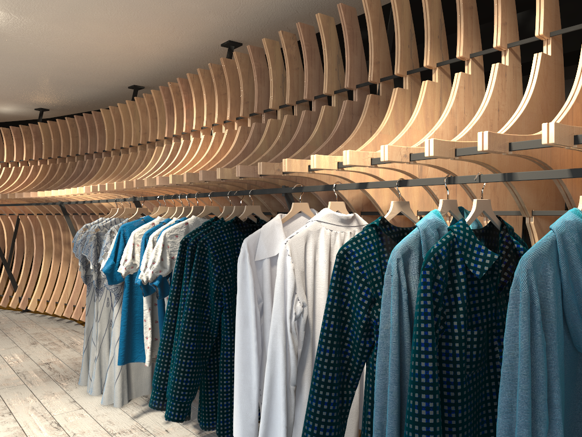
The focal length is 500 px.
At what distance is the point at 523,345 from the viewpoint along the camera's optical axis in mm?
1178

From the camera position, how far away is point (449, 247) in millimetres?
1471

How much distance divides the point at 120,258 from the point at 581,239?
8.53 ft

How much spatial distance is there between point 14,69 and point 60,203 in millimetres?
1425

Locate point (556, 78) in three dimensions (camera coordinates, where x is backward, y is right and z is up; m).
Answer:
(-2.13, 1.12, 0.56)

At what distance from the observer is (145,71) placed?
205 inches

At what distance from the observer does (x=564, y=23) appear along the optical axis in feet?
12.4

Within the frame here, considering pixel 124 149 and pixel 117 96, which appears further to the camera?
pixel 117 96

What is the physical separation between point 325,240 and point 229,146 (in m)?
2.05

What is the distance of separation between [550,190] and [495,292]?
29.8 inches

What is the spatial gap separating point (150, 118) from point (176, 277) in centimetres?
294

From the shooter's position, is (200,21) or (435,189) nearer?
(435,189)

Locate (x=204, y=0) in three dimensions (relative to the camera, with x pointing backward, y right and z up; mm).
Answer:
(-3471, -593, 1437)

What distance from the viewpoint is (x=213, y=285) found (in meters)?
2.38

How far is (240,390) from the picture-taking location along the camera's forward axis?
2.07 metres

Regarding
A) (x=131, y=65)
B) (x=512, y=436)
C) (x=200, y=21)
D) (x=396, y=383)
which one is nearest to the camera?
(x=512, y=436)

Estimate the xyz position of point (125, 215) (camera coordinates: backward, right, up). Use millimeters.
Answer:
(-3780, -1243, -42)

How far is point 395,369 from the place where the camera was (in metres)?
1.47

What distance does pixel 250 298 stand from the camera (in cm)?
207

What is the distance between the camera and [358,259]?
5.46 feet

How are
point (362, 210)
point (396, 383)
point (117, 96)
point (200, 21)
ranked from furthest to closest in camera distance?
point (117, 96) → point (200, 21) → point (362, 210) → point (396, 383)

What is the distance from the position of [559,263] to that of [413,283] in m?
0.42
